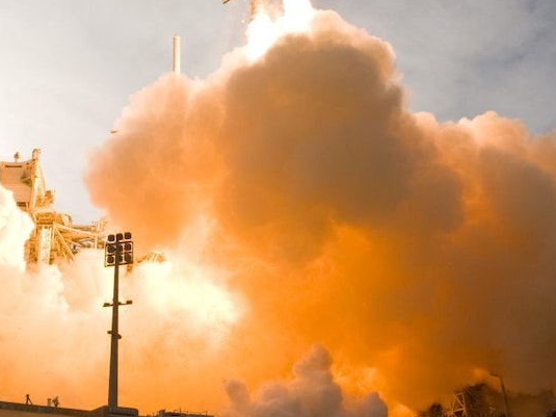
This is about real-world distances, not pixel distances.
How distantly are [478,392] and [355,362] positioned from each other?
1010cm

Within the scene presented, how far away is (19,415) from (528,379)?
100 ft

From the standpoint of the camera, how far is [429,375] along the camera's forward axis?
173 feet

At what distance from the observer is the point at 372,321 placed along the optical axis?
4888 cm

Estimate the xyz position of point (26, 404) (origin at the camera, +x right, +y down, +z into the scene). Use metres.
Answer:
(-12.72, 9.85, 40.29)

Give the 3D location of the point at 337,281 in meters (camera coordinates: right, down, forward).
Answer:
(3.41, 4.29, 49.11)

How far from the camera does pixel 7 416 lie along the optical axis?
3626 centimetres

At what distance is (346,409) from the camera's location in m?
50.8

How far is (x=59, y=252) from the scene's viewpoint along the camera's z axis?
233 feet

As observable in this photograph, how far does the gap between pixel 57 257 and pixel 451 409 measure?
35.4 meters

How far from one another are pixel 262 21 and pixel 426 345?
23.0m

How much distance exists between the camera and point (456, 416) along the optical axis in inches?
2208

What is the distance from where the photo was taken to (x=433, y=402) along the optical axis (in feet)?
185

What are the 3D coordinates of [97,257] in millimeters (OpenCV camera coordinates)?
(-15784, 4229, 69593)

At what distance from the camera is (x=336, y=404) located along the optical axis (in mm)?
50089

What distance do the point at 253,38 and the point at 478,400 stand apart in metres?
28.8

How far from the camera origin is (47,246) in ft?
222
